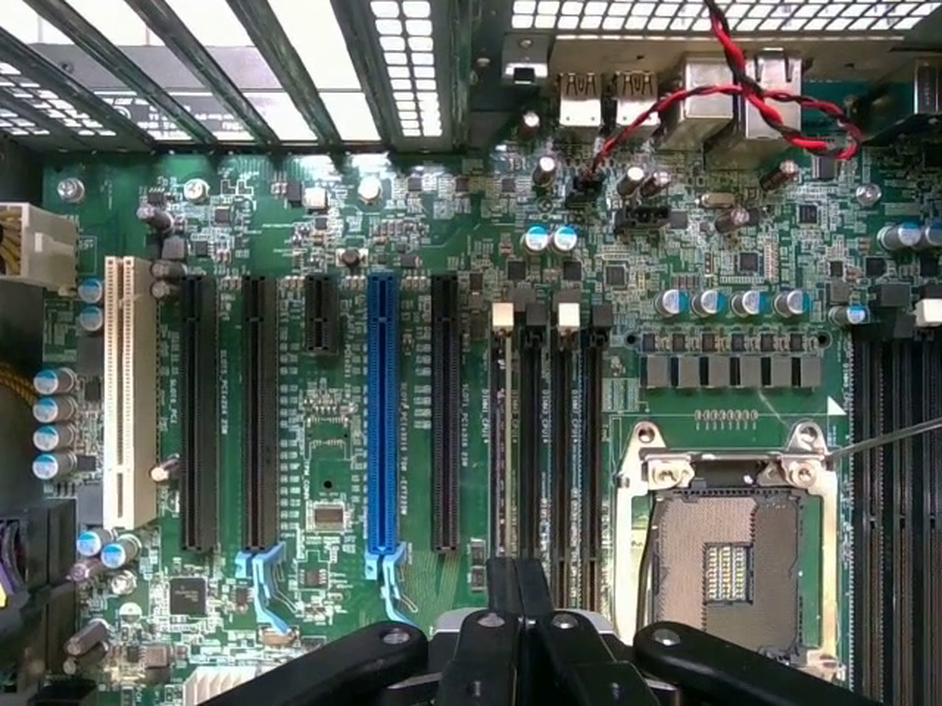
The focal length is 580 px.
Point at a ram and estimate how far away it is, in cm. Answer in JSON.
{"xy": [507, 427], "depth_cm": 19.3}
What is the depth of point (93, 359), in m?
0.191
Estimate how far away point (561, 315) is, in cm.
17.8
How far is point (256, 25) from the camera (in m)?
0.123
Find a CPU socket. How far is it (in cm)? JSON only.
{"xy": [729, 546], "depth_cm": 19.5}
